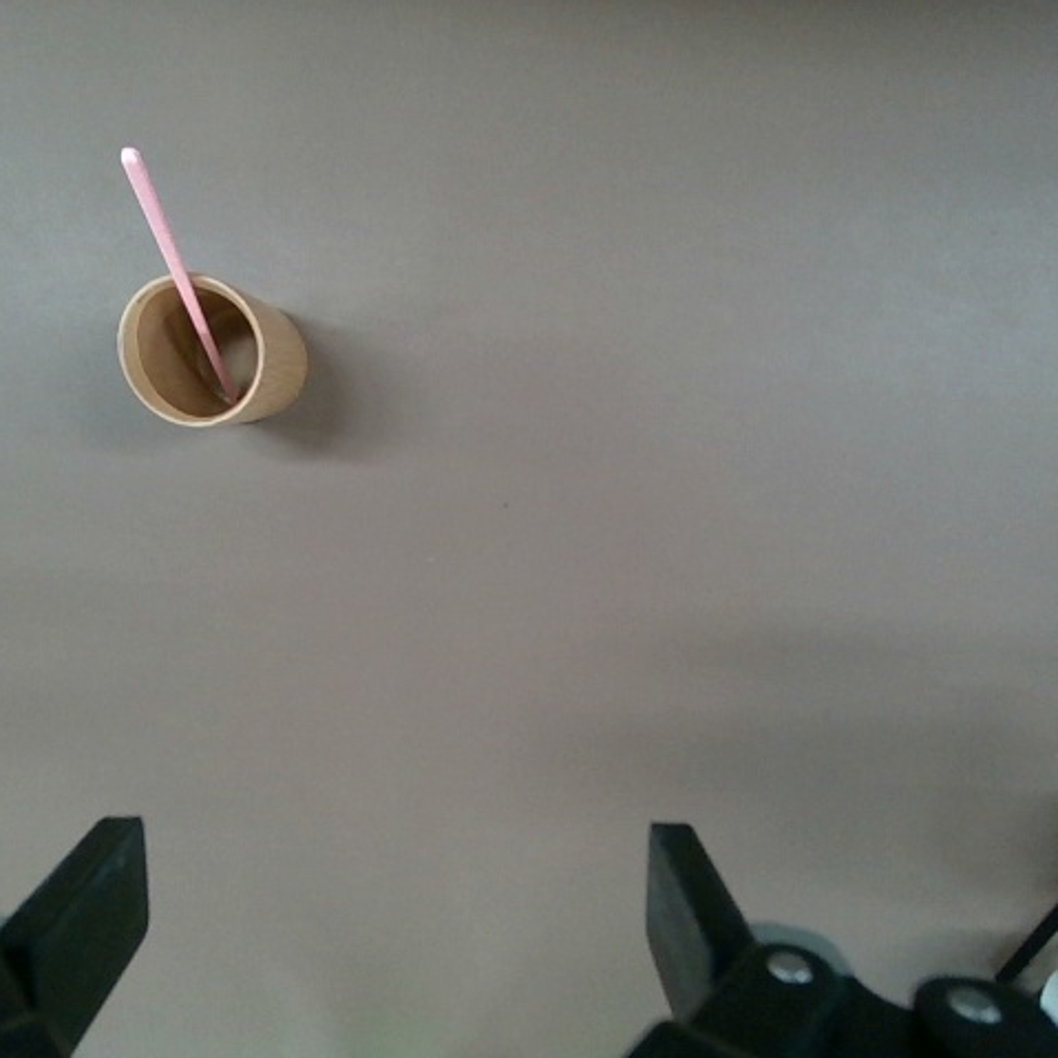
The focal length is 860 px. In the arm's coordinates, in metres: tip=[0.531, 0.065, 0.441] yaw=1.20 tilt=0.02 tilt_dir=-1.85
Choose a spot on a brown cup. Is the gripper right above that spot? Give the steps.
Brown cup: at (277, 363)
Going straight down, the gripper lands at: (454, 542)
Gap right in the picture ~ -0.100 m
Gap up in the picture ~ 0.119 m
Picture right, in the arm's axes = (cos(yaw), sin(yaw)) = (cos(1.20), sin(1.20)) = (0.362, 0.932)
Picture up, in the arm's axes = (-sin(yaw), cos(yaw)) = (-0.932, 0.362)
Move = gap right * picture right + gap up * picture up = -0.100 * (0.362, 0.932) + 0.119 * (-0.932, 0.362) = (-0.147, -0.050) m
New position = tip + move = (0.531, 0.065) + (-0.147, -0.050) = (0.384, 0.015) m
Distance to move = sqrt((-0.147)**2 + (-0.050)**2) = 0.155 m
Lined up (within 0.02 m)? 0.155 >= 0.02, so no
